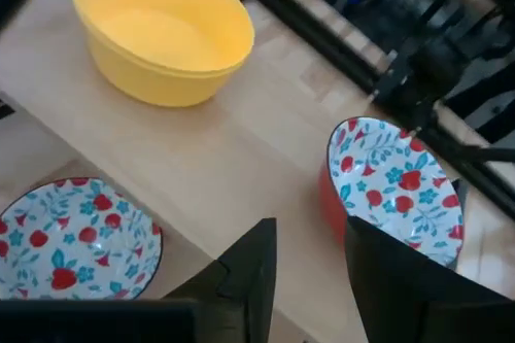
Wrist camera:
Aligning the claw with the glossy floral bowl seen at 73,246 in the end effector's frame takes 7.8 inches to the left and 4.2 inches down.
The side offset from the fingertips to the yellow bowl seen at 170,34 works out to 3.9 inches to the left.
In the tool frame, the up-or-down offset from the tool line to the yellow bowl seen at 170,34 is 2.8 inches up.
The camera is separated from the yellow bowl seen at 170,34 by 10.2 inches.
